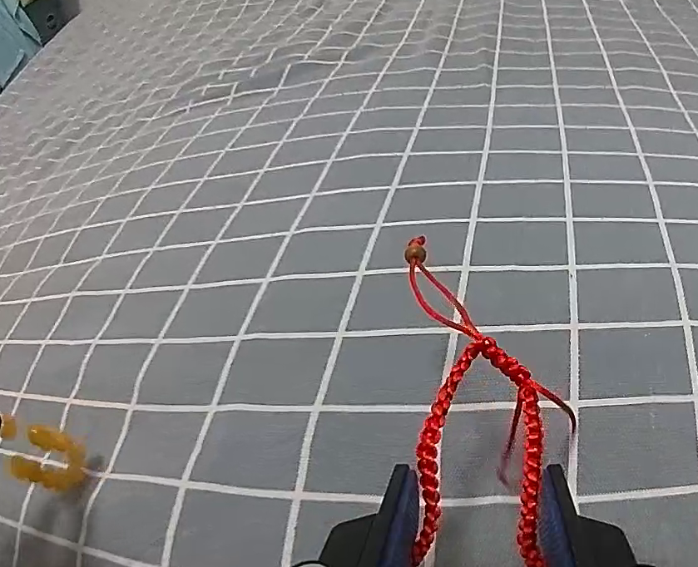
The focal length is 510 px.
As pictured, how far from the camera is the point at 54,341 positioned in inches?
11.00

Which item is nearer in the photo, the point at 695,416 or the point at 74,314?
the point at 695,416

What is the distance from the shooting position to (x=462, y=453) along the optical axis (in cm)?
16.9

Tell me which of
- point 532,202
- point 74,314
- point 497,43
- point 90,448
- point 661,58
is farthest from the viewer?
point 497,43

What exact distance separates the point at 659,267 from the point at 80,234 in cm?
38.8

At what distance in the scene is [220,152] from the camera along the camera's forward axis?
1.275 ft

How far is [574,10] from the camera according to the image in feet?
1.596

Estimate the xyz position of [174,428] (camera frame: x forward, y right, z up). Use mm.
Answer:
(210, -79, -59)

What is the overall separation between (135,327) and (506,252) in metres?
0.198

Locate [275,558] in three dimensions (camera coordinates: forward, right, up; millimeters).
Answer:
(160, -30, -93)

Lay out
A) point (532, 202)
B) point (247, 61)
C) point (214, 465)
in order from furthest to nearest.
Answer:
point (247, 61), point (532, 202), point (214, 465)

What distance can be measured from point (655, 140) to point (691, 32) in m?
0.273

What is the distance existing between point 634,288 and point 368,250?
0.129 meters

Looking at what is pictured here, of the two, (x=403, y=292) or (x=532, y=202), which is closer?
(x=403, y=292)

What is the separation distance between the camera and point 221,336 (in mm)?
241

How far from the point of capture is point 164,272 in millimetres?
293

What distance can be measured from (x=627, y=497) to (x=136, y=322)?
250mm

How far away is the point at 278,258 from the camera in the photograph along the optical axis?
272 millimetres

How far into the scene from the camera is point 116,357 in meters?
0.253

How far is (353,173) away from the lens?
12.43 inches

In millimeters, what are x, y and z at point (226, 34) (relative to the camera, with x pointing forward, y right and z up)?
(645, -188, 345)

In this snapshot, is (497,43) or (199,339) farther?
(497,43)

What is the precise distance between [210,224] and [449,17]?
1.227 feet
